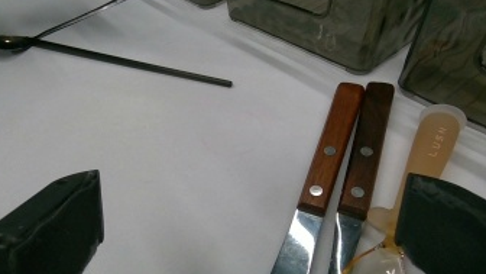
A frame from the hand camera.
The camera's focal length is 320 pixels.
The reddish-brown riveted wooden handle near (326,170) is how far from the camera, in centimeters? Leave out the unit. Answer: 15.6
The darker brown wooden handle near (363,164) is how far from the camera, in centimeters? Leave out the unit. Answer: 15.5
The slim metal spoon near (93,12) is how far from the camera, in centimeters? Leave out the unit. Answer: 35.6
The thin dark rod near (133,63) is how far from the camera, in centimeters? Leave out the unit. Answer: 26.6
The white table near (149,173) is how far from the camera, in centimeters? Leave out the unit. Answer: 18.4
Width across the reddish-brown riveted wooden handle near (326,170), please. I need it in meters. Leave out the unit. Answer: 0.013
